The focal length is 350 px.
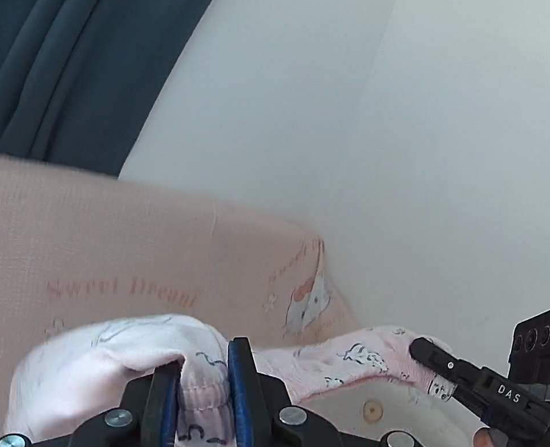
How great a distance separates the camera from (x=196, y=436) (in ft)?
0.31

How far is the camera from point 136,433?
6.7cm

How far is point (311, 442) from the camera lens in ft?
0.22

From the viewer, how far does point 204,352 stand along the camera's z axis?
0.342 ft

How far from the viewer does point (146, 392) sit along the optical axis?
0.09 metres

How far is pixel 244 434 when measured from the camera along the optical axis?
0.07 metres

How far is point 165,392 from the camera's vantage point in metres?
0.09

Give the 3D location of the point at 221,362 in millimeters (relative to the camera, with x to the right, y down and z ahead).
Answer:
(-16, 44, 106)

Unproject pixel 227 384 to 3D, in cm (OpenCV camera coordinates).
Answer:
(-1.3, 5.0, 10.1)

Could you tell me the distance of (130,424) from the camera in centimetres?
6.7

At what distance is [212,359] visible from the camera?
0.10 m
